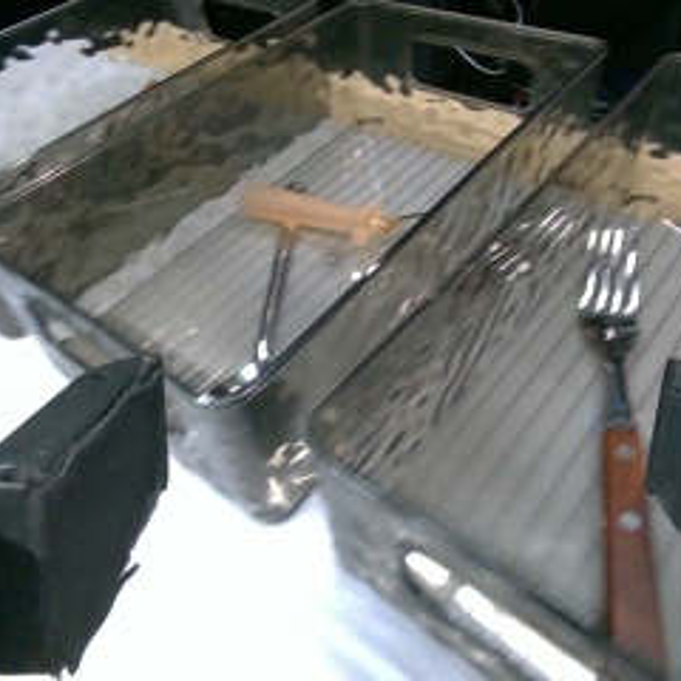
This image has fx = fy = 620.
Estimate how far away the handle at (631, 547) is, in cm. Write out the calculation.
Physical span ~ 1.5 cm
Opposite edges: (606, 550), (652, 546)
Span in the image = sqrt((652 - 606)**2 + (550 - 546)**2) = 46 px
Distance from the camera = focal length * physical span / span in the image = 620 * 1.5 / 46 = 20.2 cm
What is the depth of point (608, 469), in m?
0.218
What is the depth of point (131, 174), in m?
0.298
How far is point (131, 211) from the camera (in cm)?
30.3
